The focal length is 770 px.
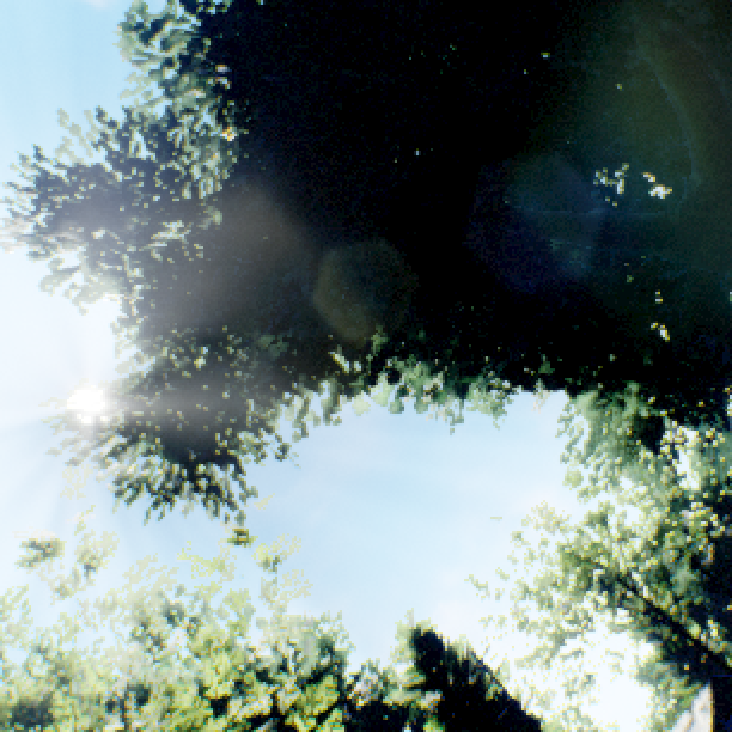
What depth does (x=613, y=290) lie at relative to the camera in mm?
23732

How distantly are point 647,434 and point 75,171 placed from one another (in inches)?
729

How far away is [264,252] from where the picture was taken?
66.7 ft

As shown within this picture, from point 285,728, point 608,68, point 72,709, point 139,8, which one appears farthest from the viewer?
point 285,728

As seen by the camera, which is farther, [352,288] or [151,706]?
[151,706]

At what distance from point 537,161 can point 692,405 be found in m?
9.21

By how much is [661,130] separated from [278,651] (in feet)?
161

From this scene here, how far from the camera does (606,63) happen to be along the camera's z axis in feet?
66.7

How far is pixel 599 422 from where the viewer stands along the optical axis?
2777 centimetres

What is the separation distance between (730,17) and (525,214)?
7.21 meters

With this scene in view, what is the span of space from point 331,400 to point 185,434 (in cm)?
610

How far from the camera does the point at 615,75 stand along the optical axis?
894 inches

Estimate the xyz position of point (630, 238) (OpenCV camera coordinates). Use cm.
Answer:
(689, -340, 1906)

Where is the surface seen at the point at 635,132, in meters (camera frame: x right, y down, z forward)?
(7.79, -6.80, 20.78)

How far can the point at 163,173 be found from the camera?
710 inches

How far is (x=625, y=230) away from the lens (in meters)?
18.8

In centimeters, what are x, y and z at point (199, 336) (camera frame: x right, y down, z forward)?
(-347, -78, 1678)

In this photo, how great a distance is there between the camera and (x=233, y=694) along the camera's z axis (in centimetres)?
5616

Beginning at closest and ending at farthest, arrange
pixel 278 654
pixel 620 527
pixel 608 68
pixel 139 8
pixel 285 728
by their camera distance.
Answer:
pixel 139 8 → pixel 608 68 → pixel 285 728 → pixel 278 654 → pixel 620 527

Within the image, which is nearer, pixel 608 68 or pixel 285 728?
pixel 608 68

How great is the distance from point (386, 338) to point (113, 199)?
8.35 m

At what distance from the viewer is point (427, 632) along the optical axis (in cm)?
4491

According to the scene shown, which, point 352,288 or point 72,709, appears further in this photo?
point 72,709
